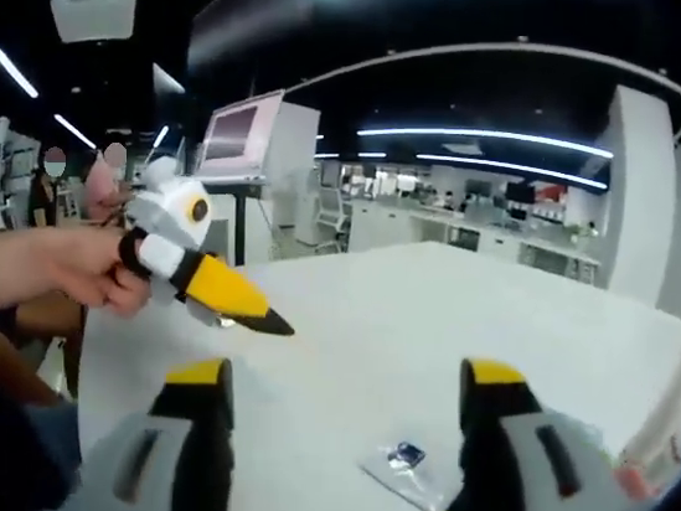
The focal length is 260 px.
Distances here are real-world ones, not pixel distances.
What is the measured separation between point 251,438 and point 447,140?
5671 millimetres

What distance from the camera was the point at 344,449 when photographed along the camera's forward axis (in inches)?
5.95

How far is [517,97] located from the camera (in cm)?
253.7

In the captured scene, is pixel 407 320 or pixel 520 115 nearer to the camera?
pixel 407 320

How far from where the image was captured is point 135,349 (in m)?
0.21

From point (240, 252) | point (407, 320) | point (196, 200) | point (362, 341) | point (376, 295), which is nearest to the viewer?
point (196, 200)

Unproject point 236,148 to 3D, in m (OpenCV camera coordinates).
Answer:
(-0.296, -0.303, 0.652)

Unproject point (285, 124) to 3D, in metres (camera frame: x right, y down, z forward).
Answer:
(-1.060, -2.522, 4.498)

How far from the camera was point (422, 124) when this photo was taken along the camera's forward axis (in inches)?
180.33

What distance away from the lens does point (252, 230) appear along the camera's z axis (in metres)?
2.08

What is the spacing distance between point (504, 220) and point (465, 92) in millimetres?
2533

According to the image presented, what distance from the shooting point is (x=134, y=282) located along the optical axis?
167 mm

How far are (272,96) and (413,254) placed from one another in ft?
2.09

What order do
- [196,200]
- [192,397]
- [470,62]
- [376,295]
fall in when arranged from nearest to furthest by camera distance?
1. [192,397]
2. [196,200]
3. [376,295]
4. [470,62]

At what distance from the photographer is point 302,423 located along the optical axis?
0.566 feet

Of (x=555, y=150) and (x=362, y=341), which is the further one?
(x=555, y=150)

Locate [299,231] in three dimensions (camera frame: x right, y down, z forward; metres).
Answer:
(-0.661, -0.390, 4.158)

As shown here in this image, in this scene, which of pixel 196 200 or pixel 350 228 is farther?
pixel 350 228

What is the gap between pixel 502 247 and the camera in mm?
1995

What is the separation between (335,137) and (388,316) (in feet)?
18.86

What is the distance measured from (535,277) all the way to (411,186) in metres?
4.73

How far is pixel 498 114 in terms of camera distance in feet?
10.66

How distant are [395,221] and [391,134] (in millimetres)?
3104
